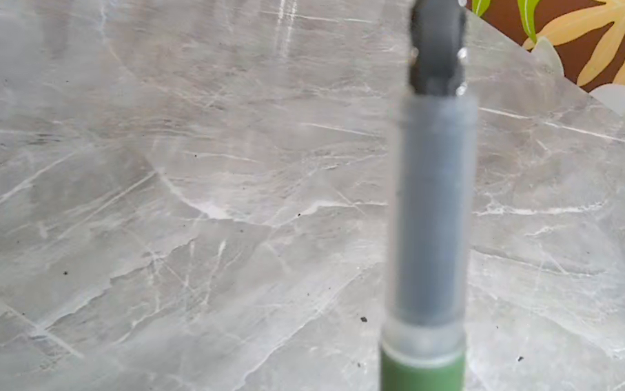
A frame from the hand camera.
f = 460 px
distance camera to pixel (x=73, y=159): 302 mm
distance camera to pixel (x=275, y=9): 465 mm
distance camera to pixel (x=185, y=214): 292 mm
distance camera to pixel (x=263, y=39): 428 mm
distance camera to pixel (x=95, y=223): 277 mm
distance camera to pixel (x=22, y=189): 282 mm
